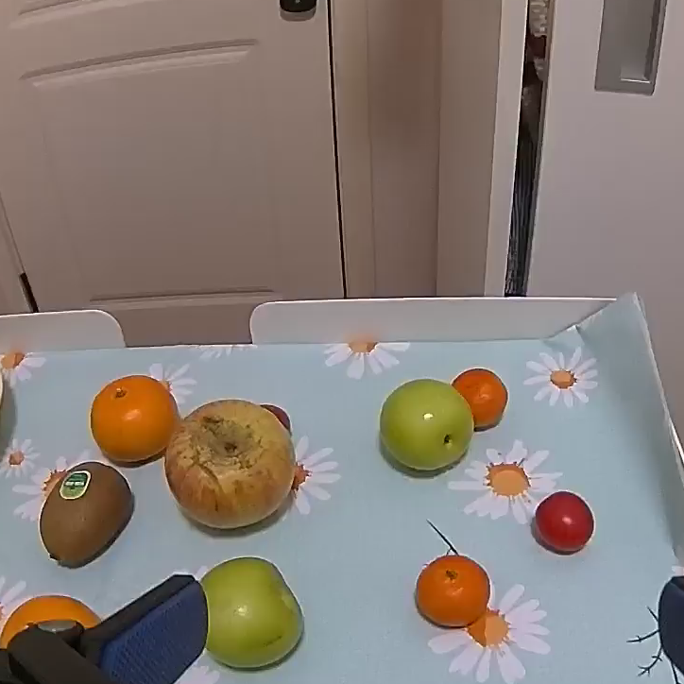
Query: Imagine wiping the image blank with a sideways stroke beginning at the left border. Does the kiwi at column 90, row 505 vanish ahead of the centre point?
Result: Yes
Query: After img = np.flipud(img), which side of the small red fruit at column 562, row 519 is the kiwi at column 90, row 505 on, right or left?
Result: Left
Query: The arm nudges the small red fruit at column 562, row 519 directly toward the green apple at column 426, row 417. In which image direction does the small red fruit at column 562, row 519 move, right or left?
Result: Left
